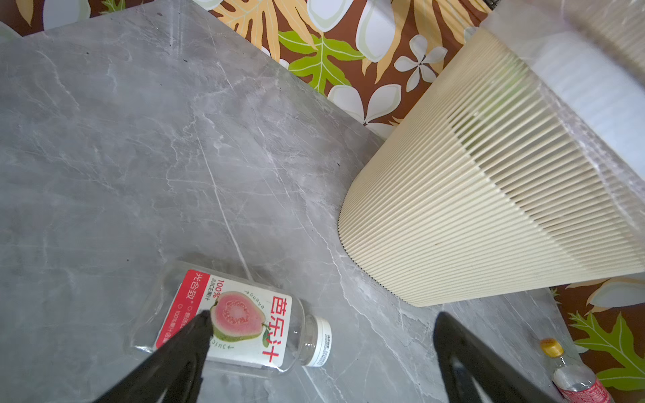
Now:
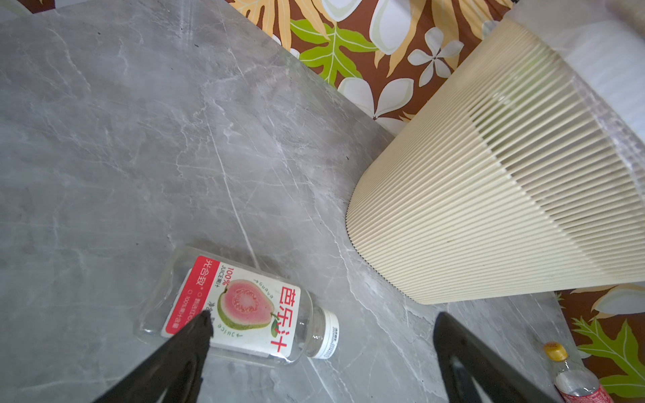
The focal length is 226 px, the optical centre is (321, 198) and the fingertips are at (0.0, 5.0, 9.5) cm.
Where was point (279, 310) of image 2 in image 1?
[271, 320]
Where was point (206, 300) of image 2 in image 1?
[196, 314]
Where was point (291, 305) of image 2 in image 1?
[282, 315]
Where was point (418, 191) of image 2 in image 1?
[405, 195]
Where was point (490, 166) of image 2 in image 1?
[470, 170]
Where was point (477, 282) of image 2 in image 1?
[468, 282]
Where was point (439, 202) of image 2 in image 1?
[425, 205]
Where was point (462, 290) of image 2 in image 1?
[455, 291]
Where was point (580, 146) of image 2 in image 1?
[551, 149]
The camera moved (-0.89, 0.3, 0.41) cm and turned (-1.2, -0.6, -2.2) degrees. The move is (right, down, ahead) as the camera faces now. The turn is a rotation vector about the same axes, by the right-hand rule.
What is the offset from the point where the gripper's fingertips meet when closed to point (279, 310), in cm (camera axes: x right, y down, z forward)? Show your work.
In image 1: (271, 320)
Lens distortion: small
With the camera's turn undone = (271, 320) rotated by (1.2, 0.6, 2.2) degrees = (270, 312)
Parallax in x = 270 − 279 = -9 px, too small to triangulate
Depth by eye ≈ 18.8 cm
Right of the camera ≈ -3.4 cm
Down from the camera ≈ 8.7 cm
Offset = (right, down, depth) − fingertips = (-3.4, 8.7, 18.8) − (0.0, 5.0, 9.5) = (-3.4, 3.7, 9.3) cm
Would the fingertips close on that exact spot? no
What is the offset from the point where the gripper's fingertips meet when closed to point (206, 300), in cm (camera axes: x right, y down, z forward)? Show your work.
In image 1: (196, 314)
Lens distortion: small, but non-square pixels can throw off triangulation
Depth by eye ≈ 16.6 cm
Right of the camera ≈ -8.5 cm
Down from the camera ≈ 7.0 cm
Offset = (right, down, depth) − fingertips = (-8.5, 7.0, 16.6) − (0.0, 5.0, 9.5) = (-8.5, 2.0, 7.1) cm
Would the fingertips close on that exact spot? no
